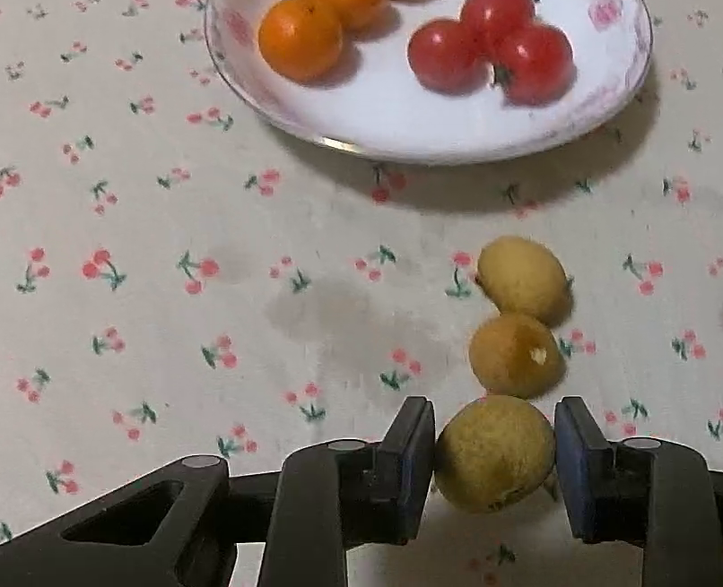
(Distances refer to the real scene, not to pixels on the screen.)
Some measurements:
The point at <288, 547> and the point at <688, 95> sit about 27.9 centimetres from each other.
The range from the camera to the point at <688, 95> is 27.3 centimetres.
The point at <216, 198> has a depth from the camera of 24.9 centimetres.
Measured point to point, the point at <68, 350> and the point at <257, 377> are 7.1 centimetres apart.
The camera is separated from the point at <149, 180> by 25.4 centimetres.
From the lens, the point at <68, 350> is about 22.1 centimetres away.
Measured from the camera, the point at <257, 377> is 21.7 centimetres away.
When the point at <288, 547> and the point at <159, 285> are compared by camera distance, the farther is the point at <159, 285>.
